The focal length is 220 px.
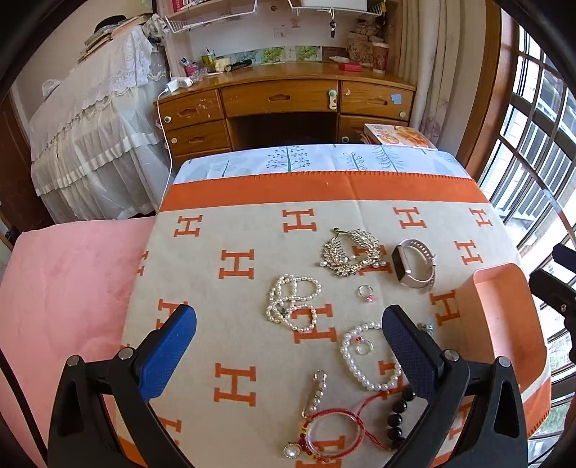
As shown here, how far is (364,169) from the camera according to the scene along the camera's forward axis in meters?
0.382

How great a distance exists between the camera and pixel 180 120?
32.67 inches

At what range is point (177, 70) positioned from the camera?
826 millimetres

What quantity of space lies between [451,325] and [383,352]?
0.100 metres

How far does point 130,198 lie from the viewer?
3.552ft

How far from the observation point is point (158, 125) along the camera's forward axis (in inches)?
32.55

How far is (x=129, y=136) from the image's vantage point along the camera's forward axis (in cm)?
77.5

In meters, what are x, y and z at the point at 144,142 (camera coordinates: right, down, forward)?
(-0.720, -0.517, 0.861)

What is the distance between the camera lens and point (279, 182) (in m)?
0.368

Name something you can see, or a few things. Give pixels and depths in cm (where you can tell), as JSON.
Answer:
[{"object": "small pink-stoned ring", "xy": [365, 292]}, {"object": "sparkly hair comb", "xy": [351, 254], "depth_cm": 27.6}, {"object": "coiled pearl necklace", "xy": [291, 302]}, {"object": "red cord bracelet", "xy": [337, 432]}, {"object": "brooch pin", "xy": [316, 390], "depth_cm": 18.5}, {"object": "pearl bracelet", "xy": [367, 356]}]

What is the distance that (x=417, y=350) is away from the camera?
0.070 m

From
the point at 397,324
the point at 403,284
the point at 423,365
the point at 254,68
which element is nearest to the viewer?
the point at 423,365

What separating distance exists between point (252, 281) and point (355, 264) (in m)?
0.129

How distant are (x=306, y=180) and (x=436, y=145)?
890 millimetres

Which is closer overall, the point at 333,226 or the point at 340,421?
the point at 340,421

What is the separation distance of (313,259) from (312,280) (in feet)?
0.100

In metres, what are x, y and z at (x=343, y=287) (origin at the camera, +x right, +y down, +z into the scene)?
(0.067, 0.050, 0.251)

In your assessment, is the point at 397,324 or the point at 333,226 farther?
the point at 333,226
